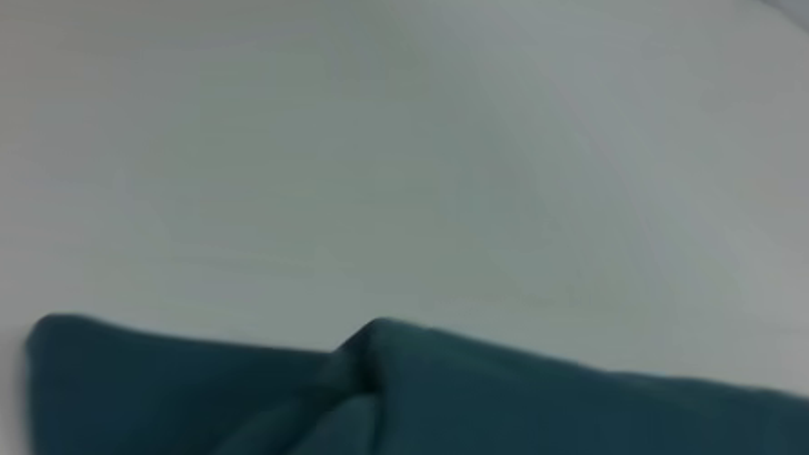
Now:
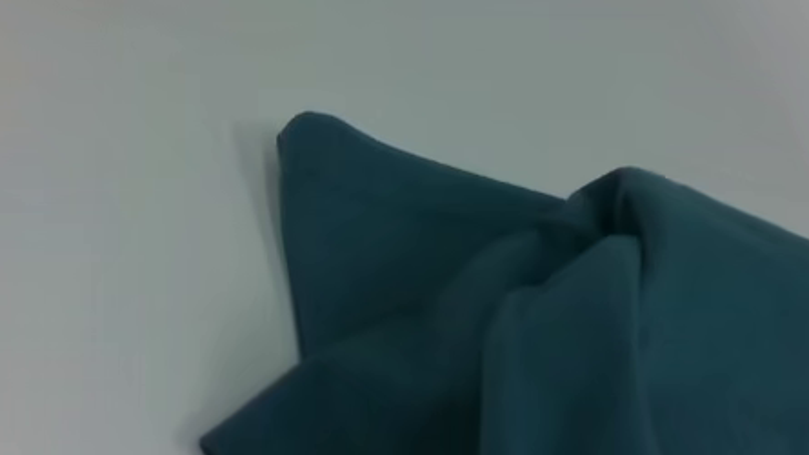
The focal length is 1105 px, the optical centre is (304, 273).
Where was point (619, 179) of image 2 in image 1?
[370, 331]
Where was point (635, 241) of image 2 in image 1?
[373, 399]
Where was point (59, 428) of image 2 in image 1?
out of view
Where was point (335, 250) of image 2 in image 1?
[89, 451]
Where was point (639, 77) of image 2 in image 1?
[408, 211]
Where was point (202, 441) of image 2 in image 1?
out of view
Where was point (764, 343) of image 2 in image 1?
out of view
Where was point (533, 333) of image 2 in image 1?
out of view
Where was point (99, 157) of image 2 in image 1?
out of view
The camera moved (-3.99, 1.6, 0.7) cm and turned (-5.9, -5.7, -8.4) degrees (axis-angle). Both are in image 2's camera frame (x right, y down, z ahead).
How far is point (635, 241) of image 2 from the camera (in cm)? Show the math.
In image 1: (373, 399)
Lens distortion: small
Corrected for the turn = (373, 399) rotated by (5.9, 5.7, 8.4) degrees = (472, 303)
Parallax in x = 472 - 635 = -163 px
Pixels from centre = 472 - 304 = 168 px
Depth = (focal length × move right - pixels from centre × move ahead) / parallax = (1105 × (-3.99) - 168 × 0.7) / (-163) = (-4408.95 - 117.6) / (-163) = -4526.55 / (-163) = 27.8 cm
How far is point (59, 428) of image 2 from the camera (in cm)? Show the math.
In image 1: out of view, so can't triangulate
Depth by eye ≈ 22.3 cm
